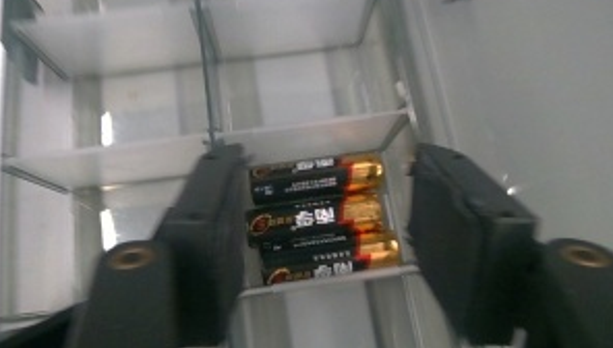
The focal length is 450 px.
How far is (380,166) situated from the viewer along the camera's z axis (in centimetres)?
16.9

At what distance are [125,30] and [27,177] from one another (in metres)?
0.060

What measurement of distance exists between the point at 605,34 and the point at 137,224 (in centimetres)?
21.7

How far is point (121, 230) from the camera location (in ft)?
0.565

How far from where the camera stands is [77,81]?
7.28 inches

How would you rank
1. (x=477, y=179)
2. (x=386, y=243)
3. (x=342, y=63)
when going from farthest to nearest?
(x=342, y=63) > (x=386, y=243) > (x=477, y=179)

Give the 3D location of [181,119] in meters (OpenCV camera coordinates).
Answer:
(-0.052, -0.023, 0.184)

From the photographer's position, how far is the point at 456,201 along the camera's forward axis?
0.080m

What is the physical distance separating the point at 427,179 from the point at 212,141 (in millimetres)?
72

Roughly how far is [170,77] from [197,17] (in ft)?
0.138

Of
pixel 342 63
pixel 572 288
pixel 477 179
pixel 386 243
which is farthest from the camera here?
pixel 342 63

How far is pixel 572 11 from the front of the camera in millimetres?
204

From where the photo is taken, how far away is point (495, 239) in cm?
7.2

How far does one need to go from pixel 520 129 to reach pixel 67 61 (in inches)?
7.30

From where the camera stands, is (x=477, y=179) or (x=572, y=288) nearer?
(x=572, y=288)

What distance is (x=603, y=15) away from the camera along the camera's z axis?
0.204 metres

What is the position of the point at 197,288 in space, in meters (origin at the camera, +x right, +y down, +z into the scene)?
(-0.018, 0.019, 0.076)

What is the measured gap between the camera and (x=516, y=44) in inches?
7.82

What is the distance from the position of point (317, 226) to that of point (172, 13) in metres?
0.090

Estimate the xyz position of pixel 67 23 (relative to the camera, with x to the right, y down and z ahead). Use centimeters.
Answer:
(-8.2, -5.1, 14.7)

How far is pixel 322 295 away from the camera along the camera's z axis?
0.170 metres
